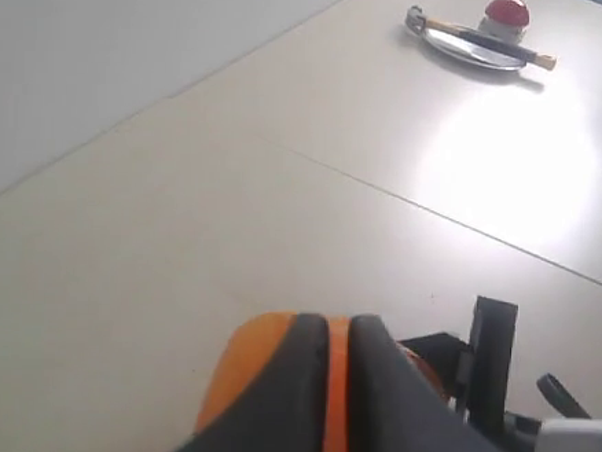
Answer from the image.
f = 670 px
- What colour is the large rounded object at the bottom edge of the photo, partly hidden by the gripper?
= Orange
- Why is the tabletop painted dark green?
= It isn't green; it's a pale, whitish colour.
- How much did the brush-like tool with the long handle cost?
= The photo can't show its price.
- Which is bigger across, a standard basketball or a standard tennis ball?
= A standard basketball is much bigger across than a tennis ball.
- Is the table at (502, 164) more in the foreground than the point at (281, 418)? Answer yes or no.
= no
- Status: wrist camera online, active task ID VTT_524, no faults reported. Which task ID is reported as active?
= VTT_524
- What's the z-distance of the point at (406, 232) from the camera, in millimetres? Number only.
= 662
